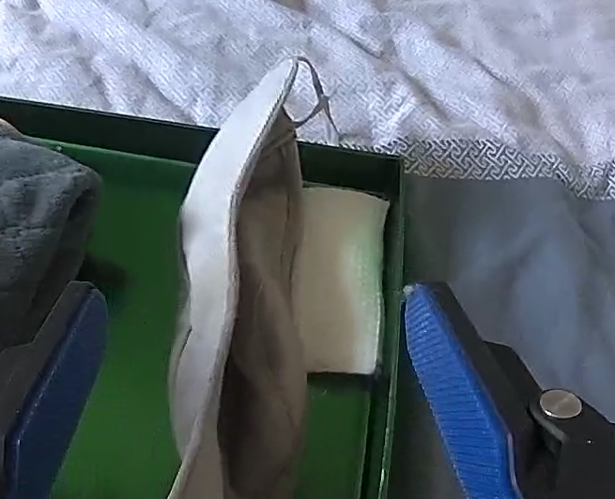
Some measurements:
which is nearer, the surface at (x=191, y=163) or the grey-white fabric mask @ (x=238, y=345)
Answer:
It's the grey-white fabric mask @ (x=238, y=345).
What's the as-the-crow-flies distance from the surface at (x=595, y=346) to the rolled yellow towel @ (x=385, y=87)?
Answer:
I can't tell, because I don't see any rolled yellow towel.
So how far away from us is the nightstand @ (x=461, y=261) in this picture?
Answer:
I don't see the nightstand anywhere in the frame.
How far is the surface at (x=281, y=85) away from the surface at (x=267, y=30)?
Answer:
Estimated: 5.4 inches.
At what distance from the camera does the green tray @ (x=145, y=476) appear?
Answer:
The camera is 9.5 inches from the green tray @ (x=145, y=476).
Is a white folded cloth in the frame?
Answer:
Yes
